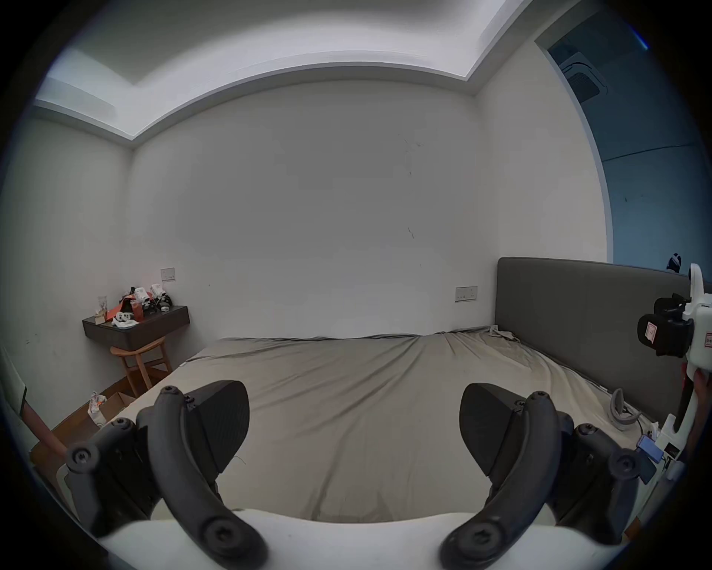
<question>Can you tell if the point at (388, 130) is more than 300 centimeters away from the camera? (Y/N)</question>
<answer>N</answer>
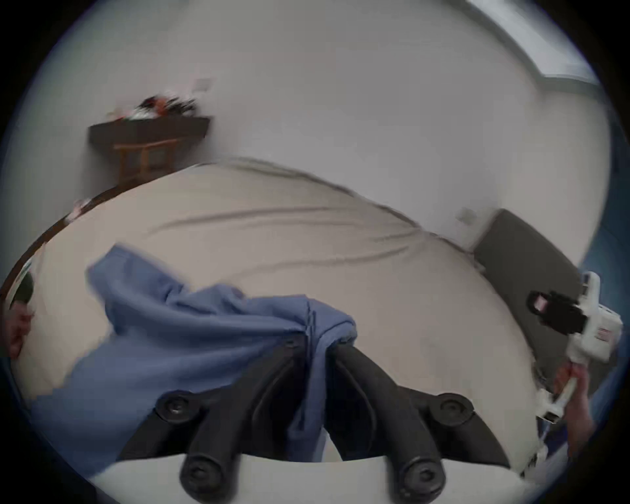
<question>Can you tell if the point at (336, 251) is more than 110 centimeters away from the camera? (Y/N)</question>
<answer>N</answer>
